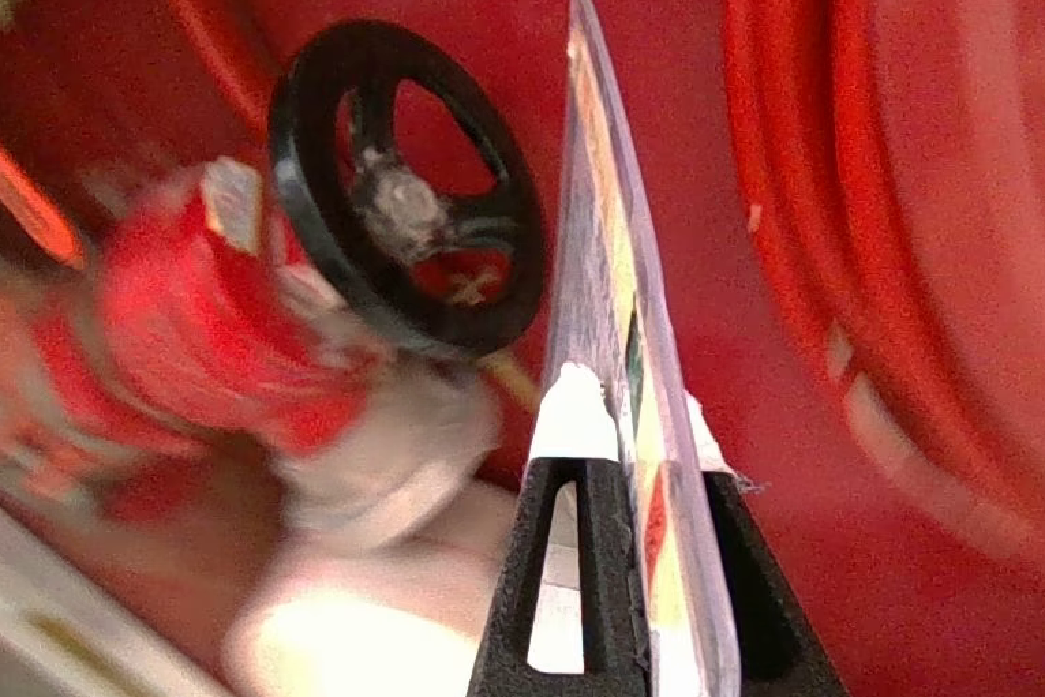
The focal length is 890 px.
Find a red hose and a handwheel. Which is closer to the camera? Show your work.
Red hose: at (797, 53), depth ≈ 23.2 cm
Handwheel: at (379, 224), depth ≈ 26.1 cm
Comparison: 23.2 < 26.1
Closer: red hose
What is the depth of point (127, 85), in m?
0.353
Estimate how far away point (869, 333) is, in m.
0.274
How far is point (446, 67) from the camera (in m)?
0.300
